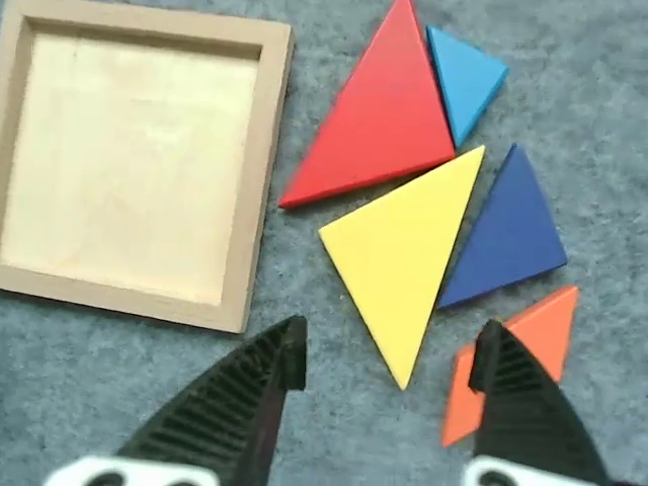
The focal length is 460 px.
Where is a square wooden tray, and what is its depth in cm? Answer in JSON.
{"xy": [140, 111], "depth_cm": 18.5}
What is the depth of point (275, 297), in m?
0.181
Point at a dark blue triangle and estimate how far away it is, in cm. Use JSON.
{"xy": [513, 245], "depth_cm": 16.2}
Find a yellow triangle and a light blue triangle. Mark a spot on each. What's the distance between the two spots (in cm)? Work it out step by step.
Yellow triangle: pixel (390, 247), depth ≈ 16.8 cm
Light blue triangle: pixel (471, 76), depth ≈ 16.4 cm
Gap across the image ≈ 6.7 cm
Depth gap = 16.8 - 16.4 = 0.4 cm
Distance = sqrt(gap across the image^2 + depth gap^2) = sqrt(6.7^2 + 0.4^2) = 6.7 cm
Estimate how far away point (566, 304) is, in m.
0.161
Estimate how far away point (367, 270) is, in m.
0.169
